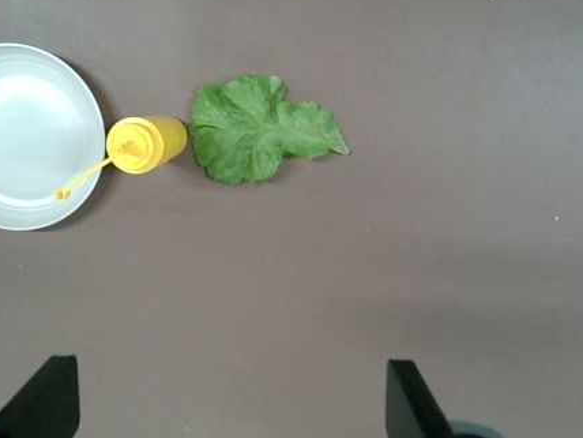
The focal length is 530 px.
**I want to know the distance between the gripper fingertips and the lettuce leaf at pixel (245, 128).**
41.7 cm

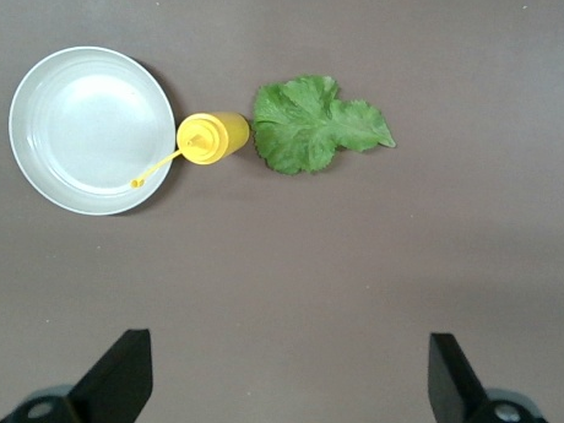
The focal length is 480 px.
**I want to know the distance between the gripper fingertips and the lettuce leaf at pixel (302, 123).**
41.7 cm

